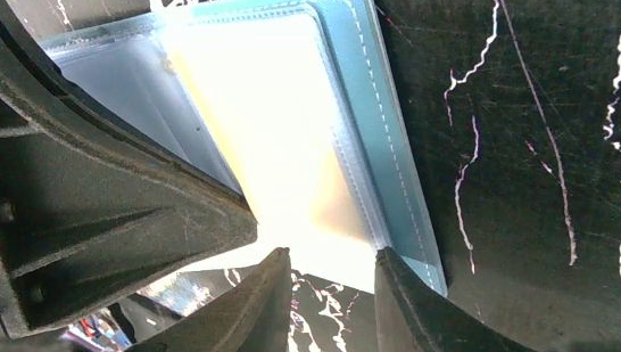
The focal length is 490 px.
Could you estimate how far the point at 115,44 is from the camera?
0.175 meters

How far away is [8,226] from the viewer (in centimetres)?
13.9

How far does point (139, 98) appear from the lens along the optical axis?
18.4cm

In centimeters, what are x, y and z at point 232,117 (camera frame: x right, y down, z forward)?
(-2.5, -1.9, 16.5)

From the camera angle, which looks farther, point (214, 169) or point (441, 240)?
point (214, 169)

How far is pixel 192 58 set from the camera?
0.521 feet

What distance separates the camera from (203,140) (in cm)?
18.1

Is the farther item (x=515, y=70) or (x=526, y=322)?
(x=526, y=322)

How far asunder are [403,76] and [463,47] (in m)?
0.018

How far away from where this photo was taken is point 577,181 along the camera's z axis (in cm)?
10.9

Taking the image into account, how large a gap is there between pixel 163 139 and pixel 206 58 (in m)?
0.049

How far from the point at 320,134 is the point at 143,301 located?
0.268m

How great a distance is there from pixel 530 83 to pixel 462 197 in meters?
0.039

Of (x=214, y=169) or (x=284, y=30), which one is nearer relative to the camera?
(x=284, y=30)

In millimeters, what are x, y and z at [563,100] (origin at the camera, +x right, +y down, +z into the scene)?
(53, -16, 100)

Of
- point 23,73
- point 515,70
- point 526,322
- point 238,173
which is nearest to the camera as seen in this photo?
point 515,70

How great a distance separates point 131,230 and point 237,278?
9.0cm

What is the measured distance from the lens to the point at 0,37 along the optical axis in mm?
134

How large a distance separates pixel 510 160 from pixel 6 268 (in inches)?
5.24

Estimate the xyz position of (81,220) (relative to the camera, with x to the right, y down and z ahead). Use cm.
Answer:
(-6.9, 1.4, 15.2)

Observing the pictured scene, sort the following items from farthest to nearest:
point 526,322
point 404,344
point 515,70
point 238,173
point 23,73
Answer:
point 238,173
point 526,322
point 23,73
point 515,70
point 404,344

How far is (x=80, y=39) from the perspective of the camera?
0.186m

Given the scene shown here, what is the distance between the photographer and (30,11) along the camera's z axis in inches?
7.87
